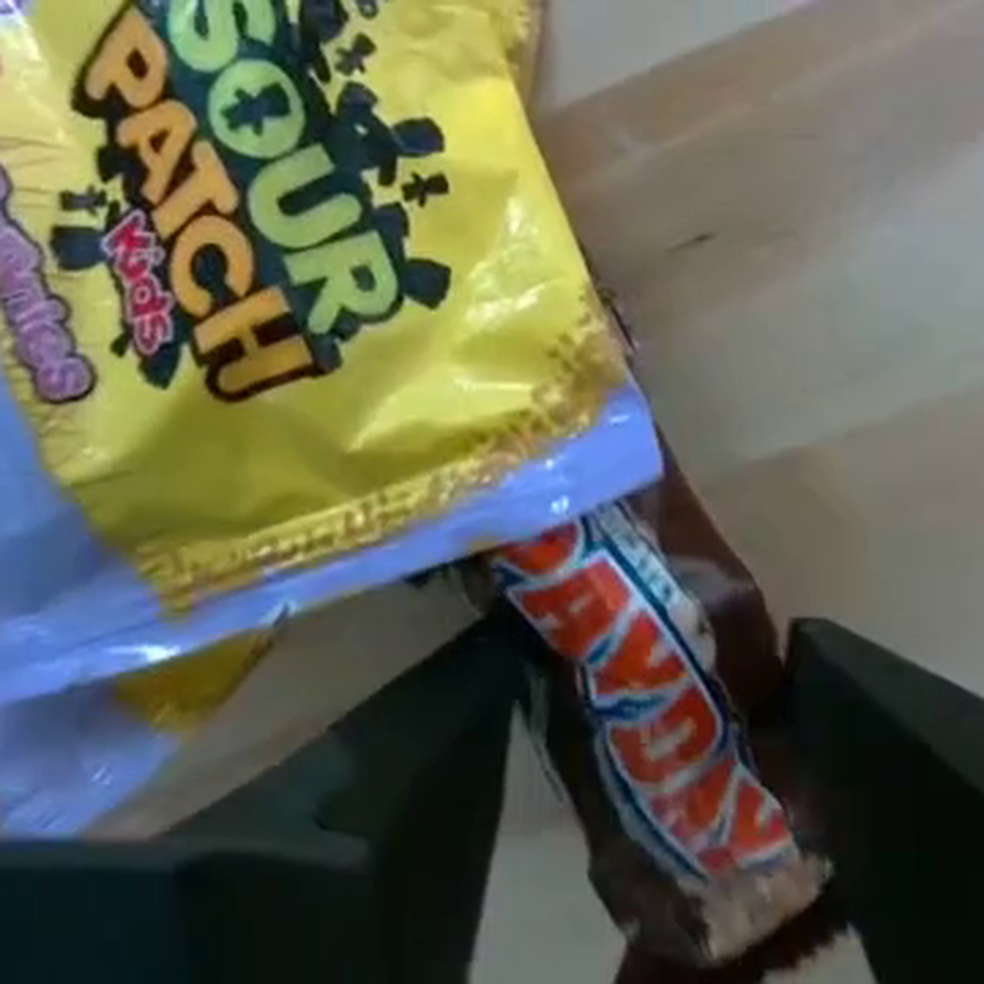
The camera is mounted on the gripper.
Prompt: The brown bar located at (651, 717) is how far from the camera, in cm? A rough figure will do. Answer in JSON.
Response: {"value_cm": 9}

